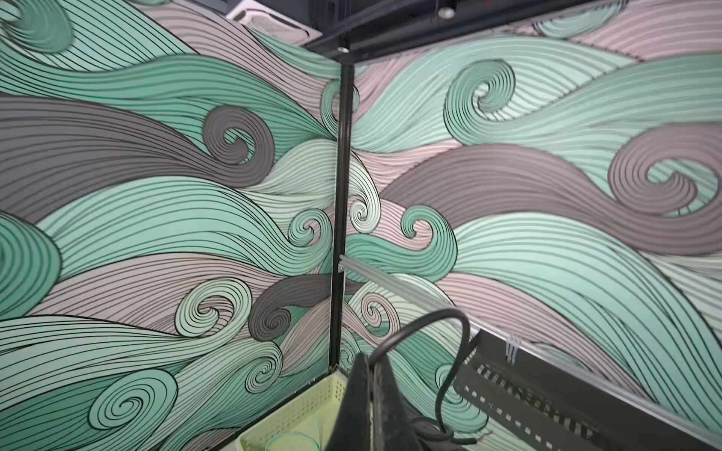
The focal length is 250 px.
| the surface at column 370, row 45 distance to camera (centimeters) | 62.1 |
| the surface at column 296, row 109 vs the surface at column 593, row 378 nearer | surface at column 593, row 378 |
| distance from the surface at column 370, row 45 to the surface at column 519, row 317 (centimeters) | 66.4 |
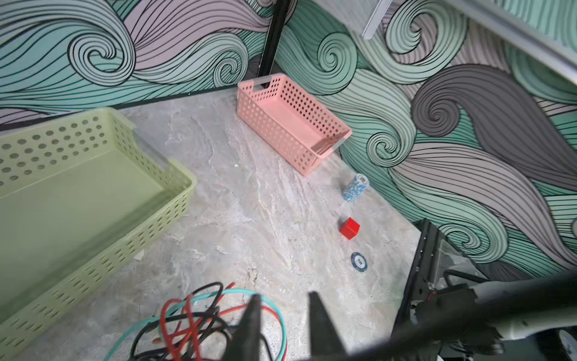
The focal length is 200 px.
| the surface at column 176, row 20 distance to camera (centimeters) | 46.0 |
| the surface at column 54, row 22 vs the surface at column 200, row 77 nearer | surface at column 54, row 22 |
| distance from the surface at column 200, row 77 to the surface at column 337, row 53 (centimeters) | 41.0 |
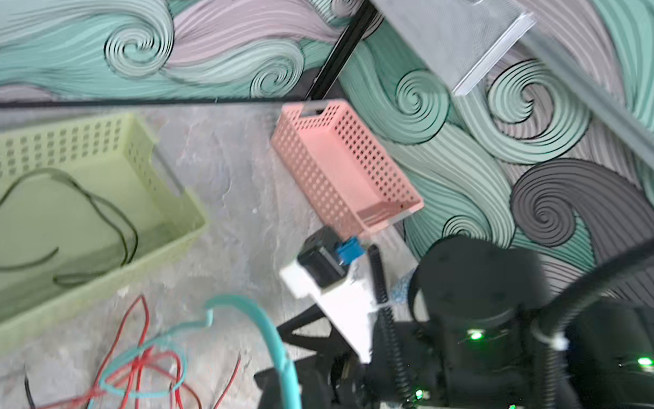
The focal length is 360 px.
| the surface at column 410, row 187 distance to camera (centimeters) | 78.6 |
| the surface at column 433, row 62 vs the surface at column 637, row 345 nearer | surface at column 637, row 345 |
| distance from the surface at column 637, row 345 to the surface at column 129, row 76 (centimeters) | 71.7 |
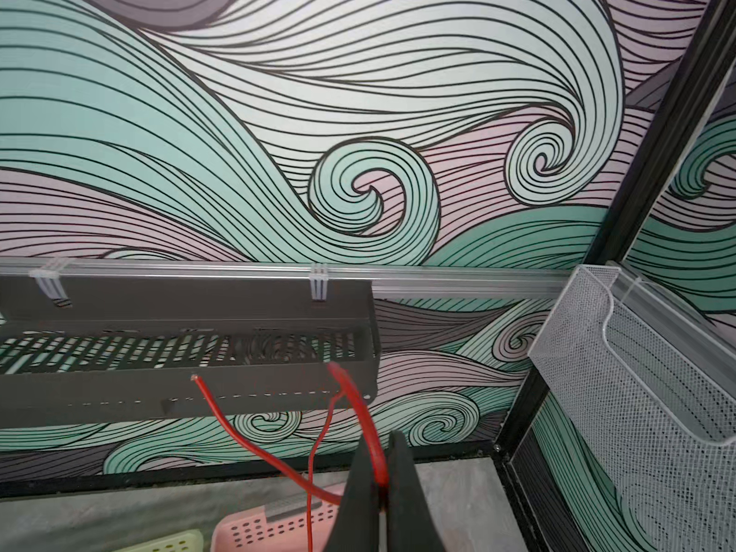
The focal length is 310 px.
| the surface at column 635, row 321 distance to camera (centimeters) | 34.7 |
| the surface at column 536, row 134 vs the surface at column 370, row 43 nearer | surface at column 370, row 43 |
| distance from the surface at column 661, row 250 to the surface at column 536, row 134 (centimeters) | 20.3 |
